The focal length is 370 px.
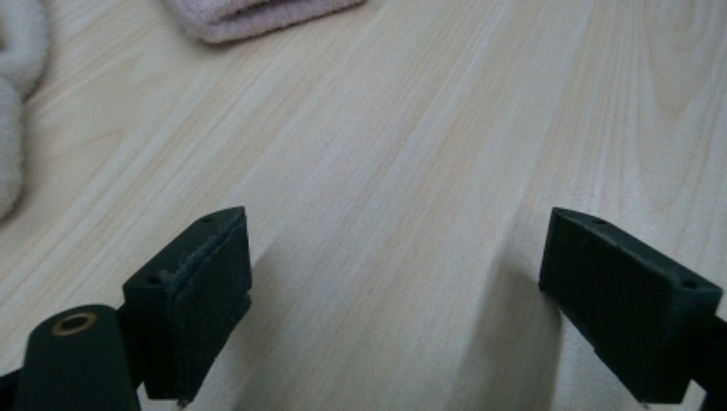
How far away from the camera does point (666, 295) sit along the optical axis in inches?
2.40

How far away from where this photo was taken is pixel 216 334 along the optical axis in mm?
73

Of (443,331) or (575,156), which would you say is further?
(575,156)

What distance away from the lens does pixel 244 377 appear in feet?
0.30

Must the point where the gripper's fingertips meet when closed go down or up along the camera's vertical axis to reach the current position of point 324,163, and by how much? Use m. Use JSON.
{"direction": "up", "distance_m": 0.021}

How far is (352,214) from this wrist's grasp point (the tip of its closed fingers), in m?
0.01

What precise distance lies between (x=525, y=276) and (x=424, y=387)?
4.2cm

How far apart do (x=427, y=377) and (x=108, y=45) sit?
169 mm

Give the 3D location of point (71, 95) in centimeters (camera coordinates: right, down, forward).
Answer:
(-10.7, -4.1, 13.5)

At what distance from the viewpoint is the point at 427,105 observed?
0.13 metres

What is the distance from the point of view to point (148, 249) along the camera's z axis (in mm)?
108

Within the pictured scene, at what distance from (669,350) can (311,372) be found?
7.4 centimetres

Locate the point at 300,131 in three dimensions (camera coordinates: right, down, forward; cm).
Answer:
(-2.2, -2.6, 12.8)

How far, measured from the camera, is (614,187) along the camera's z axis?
0.12 metres

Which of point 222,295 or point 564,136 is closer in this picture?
point 222,295

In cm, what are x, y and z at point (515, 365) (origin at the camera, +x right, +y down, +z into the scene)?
(3.8, 4.1, 9.4)

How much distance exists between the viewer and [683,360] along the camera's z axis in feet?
0.20

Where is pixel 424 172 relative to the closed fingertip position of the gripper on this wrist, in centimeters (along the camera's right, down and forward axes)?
(1.0, -1.8, 0.7)

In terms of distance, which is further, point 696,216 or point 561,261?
point 696,216

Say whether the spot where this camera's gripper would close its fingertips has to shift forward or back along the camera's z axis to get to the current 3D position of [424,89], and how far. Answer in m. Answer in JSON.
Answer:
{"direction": "forward", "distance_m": 0.024}

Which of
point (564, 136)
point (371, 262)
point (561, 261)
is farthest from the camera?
point (564, 136)

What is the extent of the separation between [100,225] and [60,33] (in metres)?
0.10

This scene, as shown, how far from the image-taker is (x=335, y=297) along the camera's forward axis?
0.10 m

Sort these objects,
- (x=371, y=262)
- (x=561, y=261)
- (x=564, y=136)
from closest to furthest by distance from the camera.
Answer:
(x=561, y=261) < (x=371, y=262) < (x=564, y=136)

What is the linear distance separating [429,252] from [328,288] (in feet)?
0.10

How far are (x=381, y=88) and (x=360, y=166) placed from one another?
3.5 centimetres

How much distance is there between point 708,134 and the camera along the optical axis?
0.13 meters
